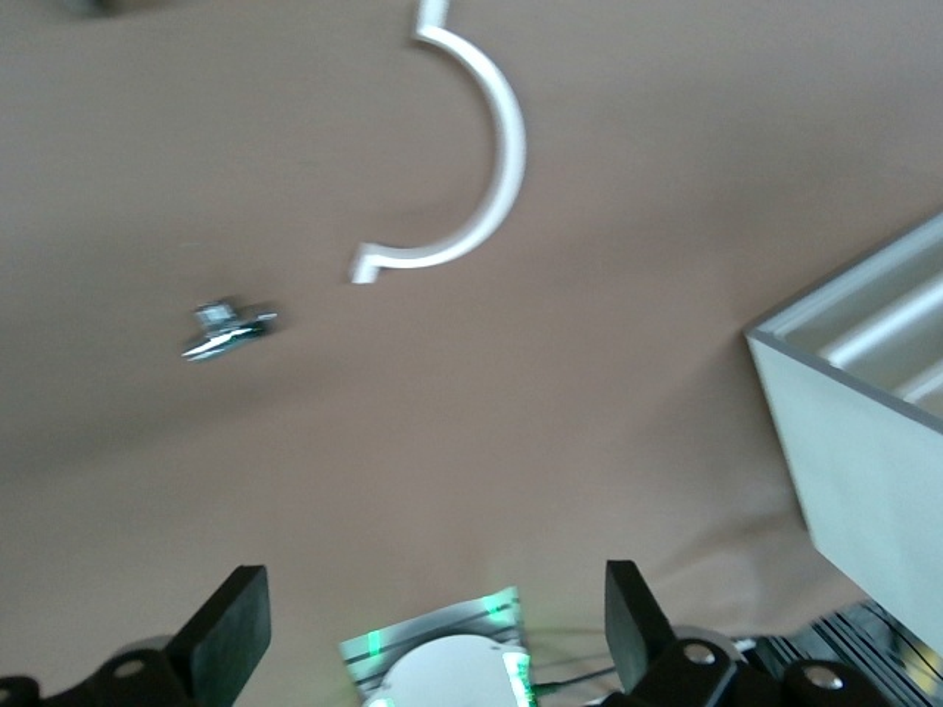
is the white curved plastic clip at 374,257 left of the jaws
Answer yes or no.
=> Yes.
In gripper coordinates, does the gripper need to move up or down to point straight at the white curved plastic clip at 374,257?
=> Up.
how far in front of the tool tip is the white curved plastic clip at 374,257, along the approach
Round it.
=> ~27 cm.
